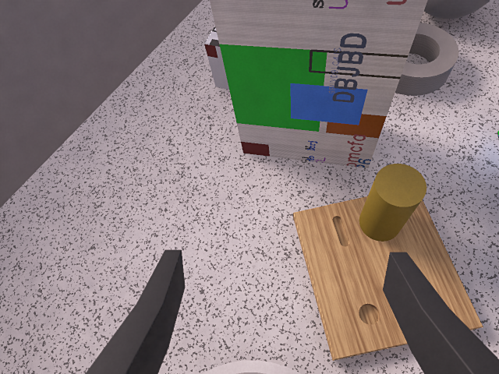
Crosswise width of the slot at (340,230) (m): 0.006 m
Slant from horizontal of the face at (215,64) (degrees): 90 deg
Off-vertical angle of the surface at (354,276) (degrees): 90 deg
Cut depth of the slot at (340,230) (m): 0.003 m
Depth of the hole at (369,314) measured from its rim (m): 0.004 m
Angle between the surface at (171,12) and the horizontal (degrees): 90 deg
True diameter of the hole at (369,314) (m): 0.011 m
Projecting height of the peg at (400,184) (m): 0.049 m
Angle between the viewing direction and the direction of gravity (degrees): 29 deg
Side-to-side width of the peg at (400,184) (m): 0.024 m
